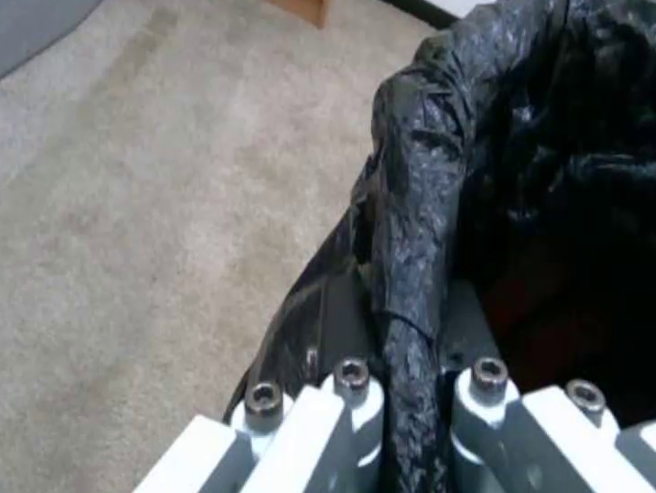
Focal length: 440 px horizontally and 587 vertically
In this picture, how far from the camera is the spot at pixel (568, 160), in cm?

I'd say 16.9 cm.

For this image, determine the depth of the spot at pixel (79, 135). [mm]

Its depth is about 620 mm.

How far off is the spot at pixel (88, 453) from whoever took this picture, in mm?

The spot at pixel (88, 453) sits about 398 mm away.

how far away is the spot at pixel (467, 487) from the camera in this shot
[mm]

Depth: 89 mm.

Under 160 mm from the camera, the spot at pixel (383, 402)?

Yes

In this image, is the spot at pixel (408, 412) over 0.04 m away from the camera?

Yes

